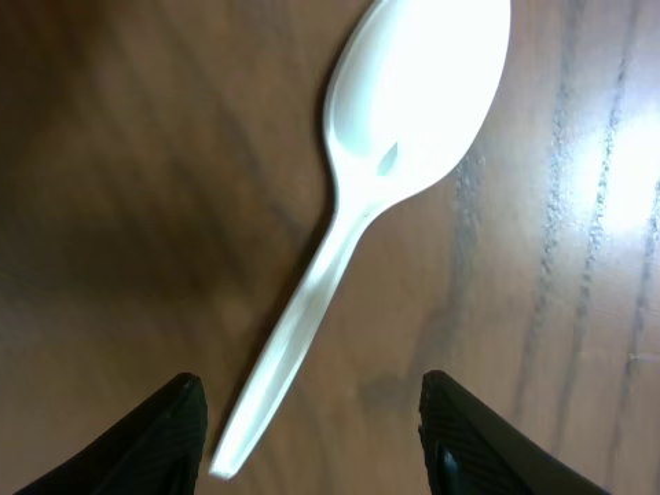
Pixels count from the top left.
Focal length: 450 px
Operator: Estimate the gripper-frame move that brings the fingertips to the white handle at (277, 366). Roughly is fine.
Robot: left: 1 cm; down: 2 cm; forward: 4 cm
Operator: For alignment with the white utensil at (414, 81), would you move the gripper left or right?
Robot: right
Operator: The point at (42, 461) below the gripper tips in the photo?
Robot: yes
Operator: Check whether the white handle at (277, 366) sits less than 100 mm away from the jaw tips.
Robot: yes
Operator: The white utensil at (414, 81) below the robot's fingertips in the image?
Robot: no
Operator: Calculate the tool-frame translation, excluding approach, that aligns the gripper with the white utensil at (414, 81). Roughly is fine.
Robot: right: 3 cm; up: 6 cm
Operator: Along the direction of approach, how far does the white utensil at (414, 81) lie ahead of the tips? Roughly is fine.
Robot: about 4 cm
